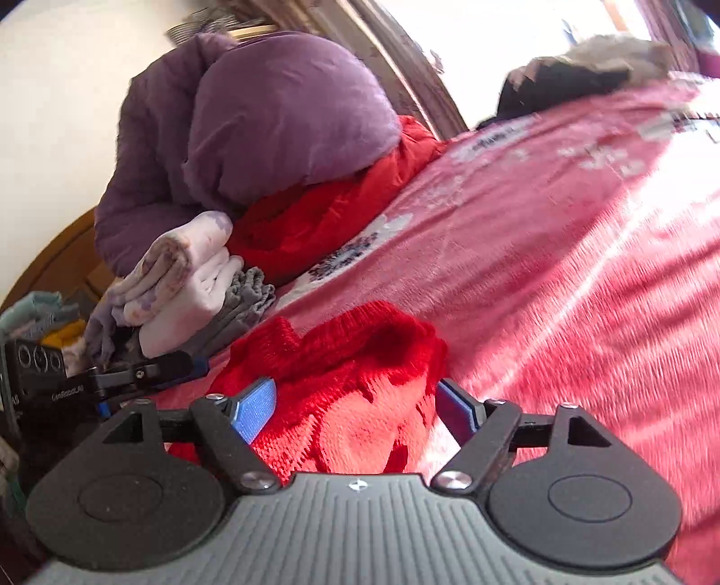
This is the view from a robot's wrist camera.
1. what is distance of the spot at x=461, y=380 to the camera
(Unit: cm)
18.4 centimetres
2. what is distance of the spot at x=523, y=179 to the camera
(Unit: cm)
35.8 centimetres
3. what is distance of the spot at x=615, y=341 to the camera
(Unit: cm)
13.3 centimetres
